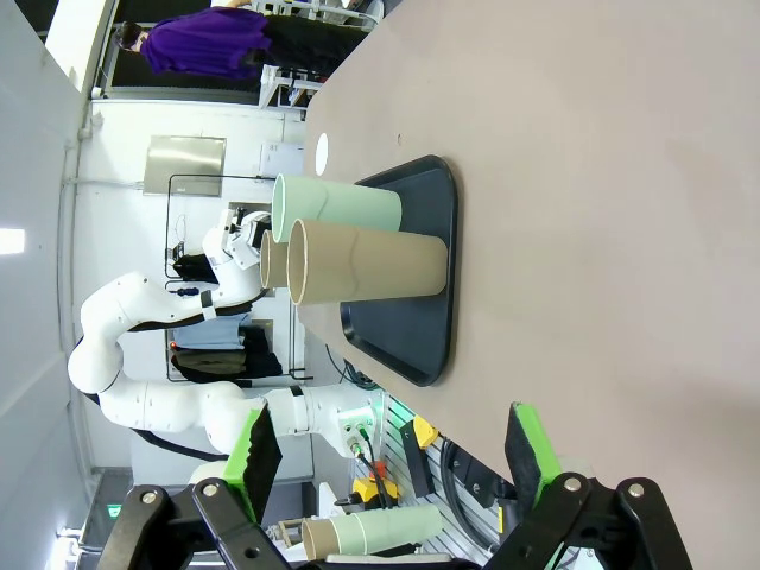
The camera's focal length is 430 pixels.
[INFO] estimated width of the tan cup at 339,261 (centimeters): 7.0
